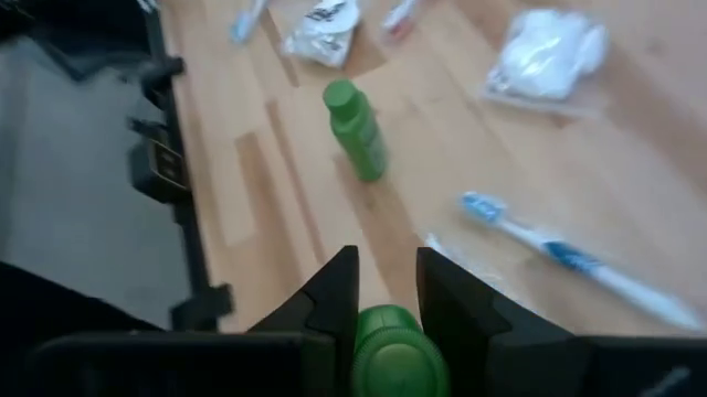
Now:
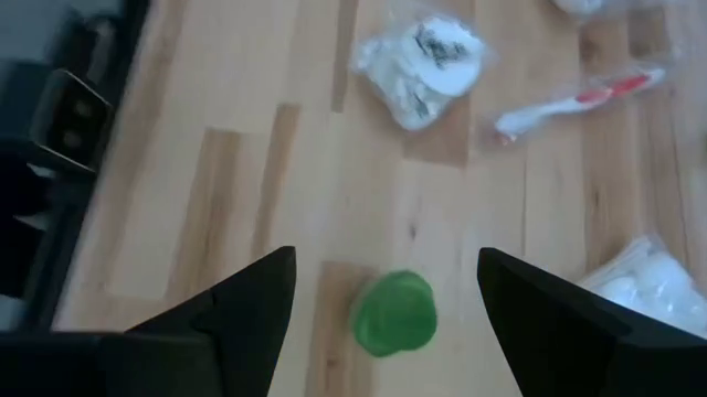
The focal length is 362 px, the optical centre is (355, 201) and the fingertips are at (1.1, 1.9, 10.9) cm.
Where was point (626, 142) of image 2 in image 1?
out of view
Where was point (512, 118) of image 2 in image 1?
[394, 13]
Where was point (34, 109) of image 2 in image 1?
[148, 160]
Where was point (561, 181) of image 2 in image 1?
[451, 26]
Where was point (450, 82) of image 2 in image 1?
[342, 23]
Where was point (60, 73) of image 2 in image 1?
[150, 141]
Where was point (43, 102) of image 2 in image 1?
[149, 155]
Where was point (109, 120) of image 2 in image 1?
[184, 164]
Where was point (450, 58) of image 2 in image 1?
[333, 13]
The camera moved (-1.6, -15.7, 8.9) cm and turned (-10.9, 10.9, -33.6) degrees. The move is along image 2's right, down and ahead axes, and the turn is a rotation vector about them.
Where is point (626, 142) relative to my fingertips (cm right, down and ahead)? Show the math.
Same point in image 1: out of view, so can't triangulate
Depth by eye ≈ 26.7 cm
Right of the camera ≈ 20.3 cm
Down from the camera ≈ -4.4 cm
From the fingertips = (right, down, depth) - fingertips = (20.3, -4.4, 26.7) - (1.1, 1.9, 10.9) = (19.2, -6.3, 15.8) cm
Between the fingers? no
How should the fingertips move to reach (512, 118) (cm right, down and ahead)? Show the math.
Same point in image 1: (394, 13)
Lens distortion: small
With the camera's turn undone = (394, 13) rotated by (10.9, -10.9, 33.6) degrees = (456, -33)
Disparity in y = -33 - 118 = -151 px
Pixels from centre = -33 - 201 = -234 px
Depth = (focal length * move down - pixels from centre * move ahead) / disparity = (362 * (-15.7) - (-234) * 8.9) / (-151) = (-5683.4 - (-2082.6)) / (-151) = -3600.8 / (-151) = 23.8 cm
Right of the camera = (x - centre x) * depth / focal length = (512 - 355) * 23.8 / 362 = 10.3 cm
Down from the camera = (y - centre y) * depth / focal length = (118 - 201) * 23.8 / 362 = -5.5 cm
From the fingertips = (right, down, depth) - fingertips = (10.3, -5.5, 23.8) - (1.1, 1.9, 10.9) = (9.2, -7.4, 12.9) cm
Between the fingers? no
